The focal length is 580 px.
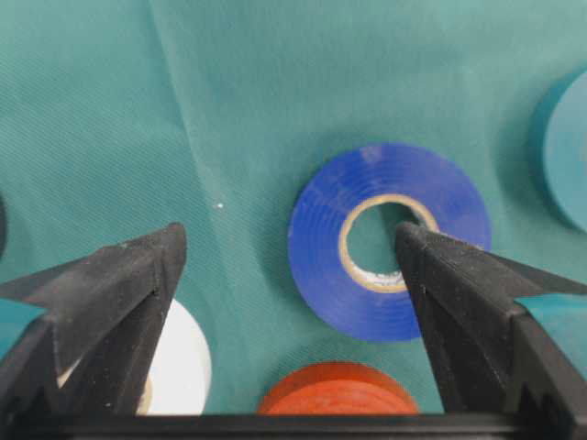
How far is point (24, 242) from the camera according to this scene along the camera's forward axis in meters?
0.235

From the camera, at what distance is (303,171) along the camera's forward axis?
0.231 meters

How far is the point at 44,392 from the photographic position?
0.293 ft

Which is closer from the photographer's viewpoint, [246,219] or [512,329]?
[512,329]

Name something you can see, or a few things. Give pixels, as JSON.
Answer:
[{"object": "blue tape", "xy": [390, 240]}]

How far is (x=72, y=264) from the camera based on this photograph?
12.2 centimetres

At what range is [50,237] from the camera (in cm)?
23.5

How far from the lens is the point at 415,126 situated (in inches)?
9.00

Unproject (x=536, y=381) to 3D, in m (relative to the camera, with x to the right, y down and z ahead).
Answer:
(0.039, 0.026, 0.091)

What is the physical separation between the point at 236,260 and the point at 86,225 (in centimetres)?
6.2

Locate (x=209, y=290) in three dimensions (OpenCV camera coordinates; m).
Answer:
(-0.031, 0.030, 0.236)

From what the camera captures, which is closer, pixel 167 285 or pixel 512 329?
pixel 512 329

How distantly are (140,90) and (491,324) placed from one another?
169 millimetres

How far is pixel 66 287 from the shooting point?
108mm

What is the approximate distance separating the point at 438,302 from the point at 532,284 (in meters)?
0.033

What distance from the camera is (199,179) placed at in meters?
0.231

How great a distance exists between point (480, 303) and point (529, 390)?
2.1 centimetres

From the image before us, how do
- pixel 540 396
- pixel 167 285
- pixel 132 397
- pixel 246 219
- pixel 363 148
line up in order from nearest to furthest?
pixel 540 396, pixel 132 397, pixel 167 285, pixel 363 148, pixel 246 219
